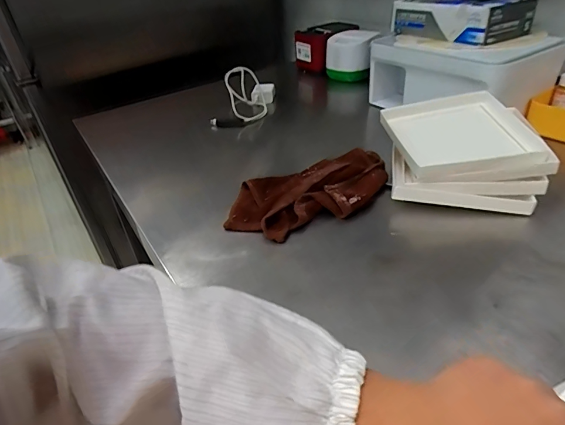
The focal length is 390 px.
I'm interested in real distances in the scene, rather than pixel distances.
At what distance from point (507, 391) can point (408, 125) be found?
1.618 ft

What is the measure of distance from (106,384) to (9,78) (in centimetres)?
251.7

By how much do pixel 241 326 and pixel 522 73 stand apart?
26.76 inches

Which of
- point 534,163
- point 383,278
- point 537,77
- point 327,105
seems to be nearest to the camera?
point 383,278

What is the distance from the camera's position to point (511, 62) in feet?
2.067

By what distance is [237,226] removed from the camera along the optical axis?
550 mm

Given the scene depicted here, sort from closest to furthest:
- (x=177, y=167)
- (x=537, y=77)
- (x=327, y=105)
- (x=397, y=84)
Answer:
(x=537, y=77) < (x=397, y=84) < (x=327, y=105) < (x=177, y=167)

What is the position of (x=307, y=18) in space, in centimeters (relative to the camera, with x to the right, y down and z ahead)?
(9.4, -73.4, 146.4)

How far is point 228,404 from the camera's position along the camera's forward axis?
8.36 inches

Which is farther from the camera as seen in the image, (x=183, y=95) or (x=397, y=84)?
(x=183, y=95)

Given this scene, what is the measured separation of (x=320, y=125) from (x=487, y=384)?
990mm

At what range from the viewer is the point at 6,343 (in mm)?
200

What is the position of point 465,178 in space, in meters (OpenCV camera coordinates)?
(0.249, -0.047, 0.526)

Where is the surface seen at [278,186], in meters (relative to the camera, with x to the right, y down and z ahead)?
(-0.007, -0.040, 0.594)

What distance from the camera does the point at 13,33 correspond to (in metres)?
1.560

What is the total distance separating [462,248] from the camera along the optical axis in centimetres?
53.7

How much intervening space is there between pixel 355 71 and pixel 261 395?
0.936 m

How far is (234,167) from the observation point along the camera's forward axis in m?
1.443

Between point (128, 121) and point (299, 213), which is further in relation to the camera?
point (128, 121)

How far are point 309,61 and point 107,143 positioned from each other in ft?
2.102

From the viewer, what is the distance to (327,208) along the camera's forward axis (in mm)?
544

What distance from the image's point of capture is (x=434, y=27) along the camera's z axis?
759 mm

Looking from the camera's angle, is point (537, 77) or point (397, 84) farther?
point (397, 84)
